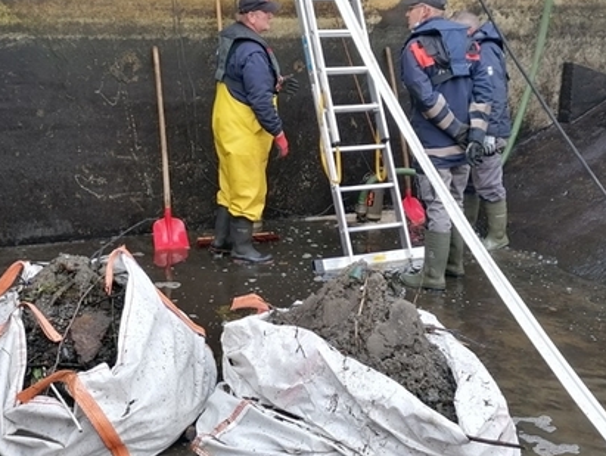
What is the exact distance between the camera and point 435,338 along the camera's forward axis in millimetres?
3273

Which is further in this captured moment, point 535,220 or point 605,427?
point 535,220

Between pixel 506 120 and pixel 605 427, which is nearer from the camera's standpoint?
pixel 605 427

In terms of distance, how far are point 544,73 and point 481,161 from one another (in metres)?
2.69

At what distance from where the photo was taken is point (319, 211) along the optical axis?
6633mm

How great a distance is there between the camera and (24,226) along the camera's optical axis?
18.0ft

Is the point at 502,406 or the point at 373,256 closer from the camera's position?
the point at 502,406

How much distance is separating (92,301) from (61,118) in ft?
8.65

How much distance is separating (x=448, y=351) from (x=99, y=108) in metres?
3.51

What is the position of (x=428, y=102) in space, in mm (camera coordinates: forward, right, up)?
(4724, 784, 793)

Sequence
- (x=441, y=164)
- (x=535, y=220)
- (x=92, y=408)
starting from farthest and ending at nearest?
(x=535, y=220) > (x=441, y=164) > (x=92, y=408)

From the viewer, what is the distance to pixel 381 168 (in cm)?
651

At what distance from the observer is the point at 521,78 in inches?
283

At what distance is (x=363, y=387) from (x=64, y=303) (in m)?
1.34

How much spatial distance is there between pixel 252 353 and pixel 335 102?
373cm

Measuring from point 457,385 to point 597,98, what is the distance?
5.44m

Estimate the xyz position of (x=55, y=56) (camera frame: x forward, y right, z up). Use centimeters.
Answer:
(529, -184, 127)

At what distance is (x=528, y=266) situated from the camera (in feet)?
18.2

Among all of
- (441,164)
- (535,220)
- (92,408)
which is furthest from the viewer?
(535,220)

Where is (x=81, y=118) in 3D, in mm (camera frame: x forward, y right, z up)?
(5493, -1685, 829)

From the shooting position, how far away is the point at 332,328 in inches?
120

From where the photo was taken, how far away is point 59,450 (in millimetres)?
2777

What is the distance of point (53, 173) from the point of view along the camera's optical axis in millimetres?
5484
